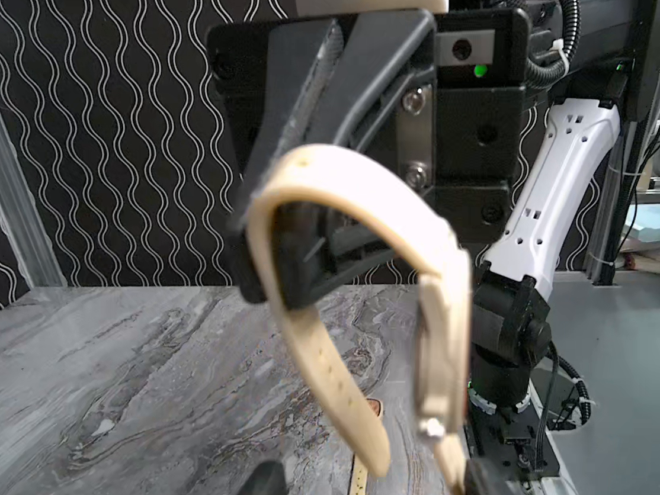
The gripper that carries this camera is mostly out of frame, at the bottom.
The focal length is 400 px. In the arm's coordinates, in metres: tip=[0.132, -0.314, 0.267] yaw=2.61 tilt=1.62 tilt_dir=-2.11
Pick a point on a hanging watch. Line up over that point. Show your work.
Hanging watch: pixel (442, 341)
Spot straight below the gripper: (378, 483)
Gap right in the picture ≈ 0.012 m
Gap up in the picture ≈ -0.018 m (measured in the arm's xy plane; from this camera angle, the point appears above the landing spot)
Picture right, in the arm's axes = (cos(yaw), sin(yaw)) = (cos(2.61), sin(2.61)) = (-0.862, 0.507)
Picture up, in the arm's axes = (-sin(yaw), cos(yaw)) = (-0.507, -0.862)
Move = gap right × picture right + gap up × picture up = 0.012 × (-0.862, 0.507) + (-0.018) × (-0.507, -0.862) = (-0.001, 0.022) m
Goal = tip + move = (0.132, -0.314) + (-0.001, 0.022) = (0.131, -0.292) m
Distance to move = √((-0.001)² + 0.022²) = 0.022 m
Lined up before the move (within 0.02 m)? 0.022 ≥ 0.02, so no
